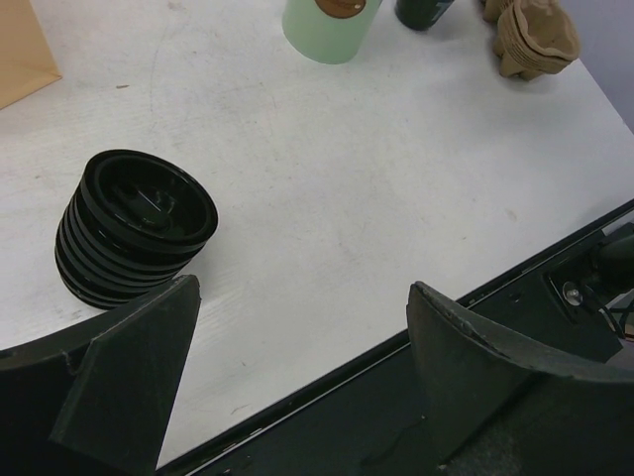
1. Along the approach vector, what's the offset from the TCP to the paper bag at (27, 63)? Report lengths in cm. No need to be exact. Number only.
25
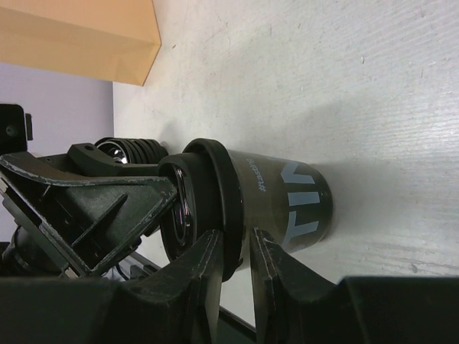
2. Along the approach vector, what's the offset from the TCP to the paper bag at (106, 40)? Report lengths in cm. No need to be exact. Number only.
38
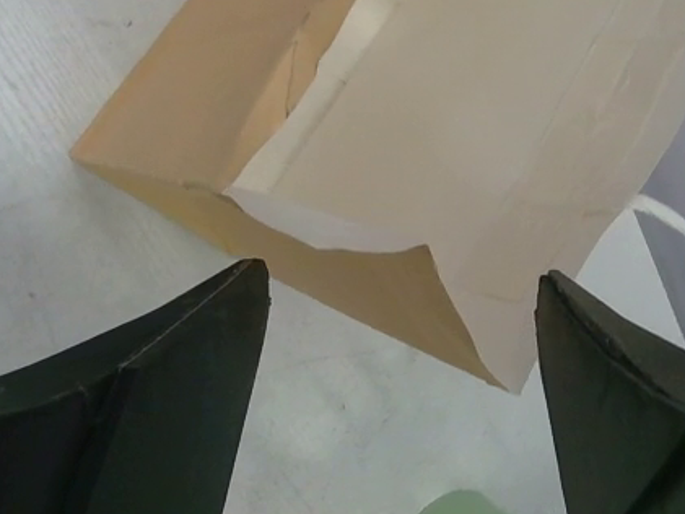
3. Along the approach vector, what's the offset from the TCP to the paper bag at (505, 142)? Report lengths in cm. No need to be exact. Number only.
10
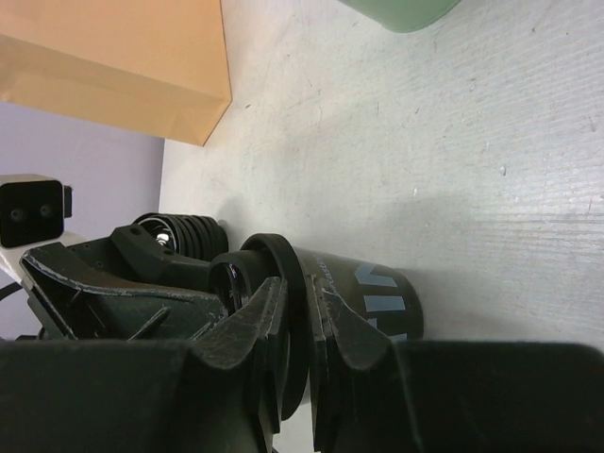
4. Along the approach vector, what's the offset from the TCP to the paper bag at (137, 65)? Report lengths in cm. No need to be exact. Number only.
34
